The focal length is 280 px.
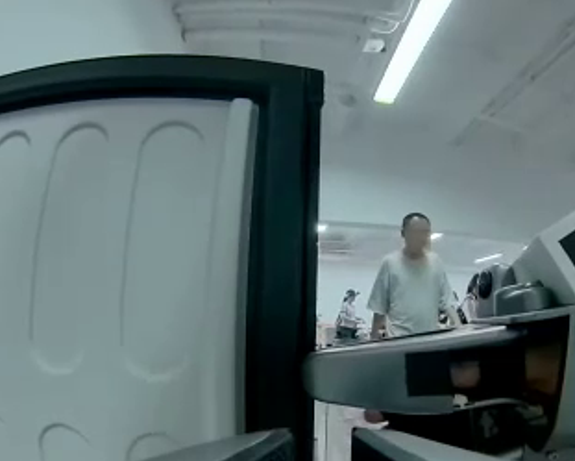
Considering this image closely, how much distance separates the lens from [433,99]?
2640 millimetres

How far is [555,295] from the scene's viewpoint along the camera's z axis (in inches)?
3.32

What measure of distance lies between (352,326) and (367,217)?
2.310 metres

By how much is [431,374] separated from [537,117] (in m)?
3.859

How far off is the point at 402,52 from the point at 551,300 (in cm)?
230.4

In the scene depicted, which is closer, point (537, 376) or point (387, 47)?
point (537, 376)

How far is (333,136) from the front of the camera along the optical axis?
3.175 metres

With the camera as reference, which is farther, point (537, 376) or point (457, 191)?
point (457, 191)

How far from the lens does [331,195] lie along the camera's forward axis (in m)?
3.200

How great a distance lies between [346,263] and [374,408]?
16.257 ft

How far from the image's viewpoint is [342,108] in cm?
276.1

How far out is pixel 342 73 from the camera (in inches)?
90.60

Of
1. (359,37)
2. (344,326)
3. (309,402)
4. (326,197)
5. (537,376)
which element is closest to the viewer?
(537,376)

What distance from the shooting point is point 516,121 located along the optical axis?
2611 millimetres

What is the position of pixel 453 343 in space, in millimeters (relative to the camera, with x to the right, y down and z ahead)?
(67, 43, 93)

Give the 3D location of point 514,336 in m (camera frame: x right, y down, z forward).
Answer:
(0.091, 0.039, 0.085)

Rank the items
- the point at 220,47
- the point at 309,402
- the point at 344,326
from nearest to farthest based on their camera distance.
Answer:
1. the point at 309,402
2. the point at 220,47
3. the point at 344,326

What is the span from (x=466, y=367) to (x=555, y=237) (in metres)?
0.064

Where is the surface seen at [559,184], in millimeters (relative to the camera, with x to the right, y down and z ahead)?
(4025, -918, 3167)

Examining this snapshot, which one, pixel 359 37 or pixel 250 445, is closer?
pixel 250 445

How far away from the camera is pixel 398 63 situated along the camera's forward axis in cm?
194.0

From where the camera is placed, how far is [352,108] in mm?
2760

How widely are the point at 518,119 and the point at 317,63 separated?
2355 mm
